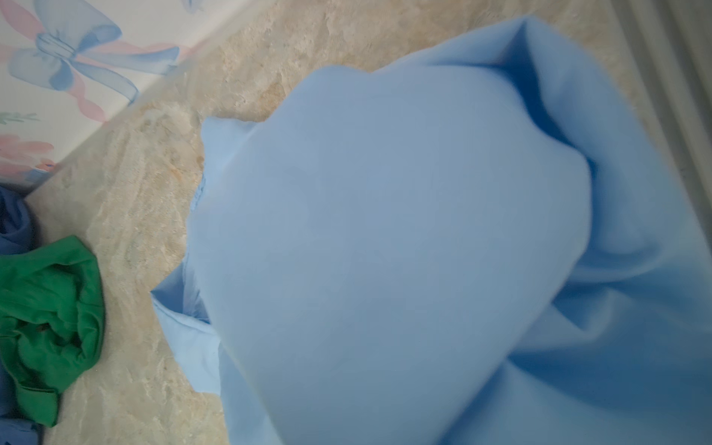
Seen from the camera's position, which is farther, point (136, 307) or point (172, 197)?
point (136, 307)

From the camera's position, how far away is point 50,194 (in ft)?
1.278

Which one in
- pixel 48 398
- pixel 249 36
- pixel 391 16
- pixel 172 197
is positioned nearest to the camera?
pixel 391 16

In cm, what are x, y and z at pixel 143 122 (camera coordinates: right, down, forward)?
(-28.4, -12.6, 31.6)

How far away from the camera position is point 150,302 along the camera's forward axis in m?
0.323

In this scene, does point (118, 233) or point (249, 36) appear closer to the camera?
point (249, 36)

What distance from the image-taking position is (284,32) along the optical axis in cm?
25.2

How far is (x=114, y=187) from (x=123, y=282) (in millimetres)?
129

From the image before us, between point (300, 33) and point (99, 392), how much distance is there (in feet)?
1.835

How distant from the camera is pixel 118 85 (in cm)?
31.4

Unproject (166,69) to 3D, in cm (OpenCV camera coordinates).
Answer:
(-25.2, -19.2, 31.7)

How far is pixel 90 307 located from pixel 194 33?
0.382m

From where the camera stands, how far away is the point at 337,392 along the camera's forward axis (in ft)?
0.240

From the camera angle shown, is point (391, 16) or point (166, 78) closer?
point (391, 16)

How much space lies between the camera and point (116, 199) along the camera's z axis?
337mm

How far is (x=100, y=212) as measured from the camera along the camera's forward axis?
1.145ft

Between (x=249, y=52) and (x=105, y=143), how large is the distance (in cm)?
26.8

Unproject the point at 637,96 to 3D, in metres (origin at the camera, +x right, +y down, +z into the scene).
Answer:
(0.182, -0.076, 0.179)

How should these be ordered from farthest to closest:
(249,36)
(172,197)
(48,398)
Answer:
(48,398), (172,197), (249,36)

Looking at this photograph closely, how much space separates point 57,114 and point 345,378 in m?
0.515

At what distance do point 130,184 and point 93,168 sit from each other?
0.089 metres

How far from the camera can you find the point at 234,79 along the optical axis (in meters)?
0.272

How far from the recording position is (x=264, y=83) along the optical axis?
26.1 cm
